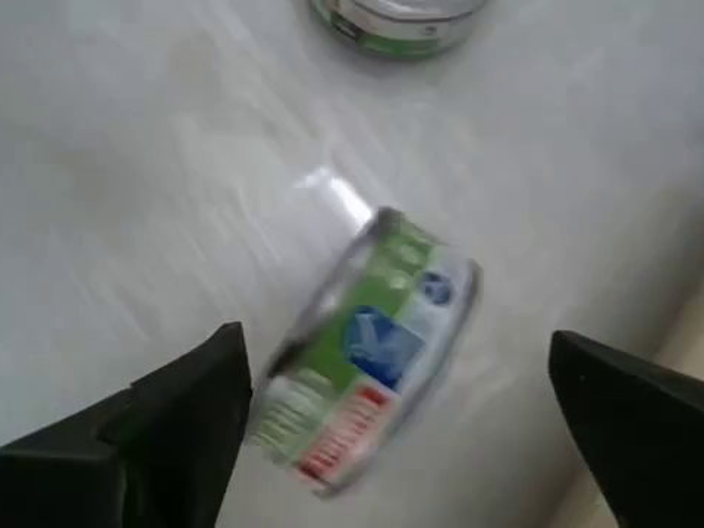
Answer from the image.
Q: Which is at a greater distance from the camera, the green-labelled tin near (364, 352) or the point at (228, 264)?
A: The point at (228, 264) is the more distant one.
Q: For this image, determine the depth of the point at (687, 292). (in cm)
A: Somewhere near 21.1 cm.
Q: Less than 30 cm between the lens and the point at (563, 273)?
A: Yes
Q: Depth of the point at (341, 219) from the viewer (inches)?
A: The camera is 7.7 in from the point at (341, 219).
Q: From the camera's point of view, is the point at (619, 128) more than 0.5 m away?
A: No
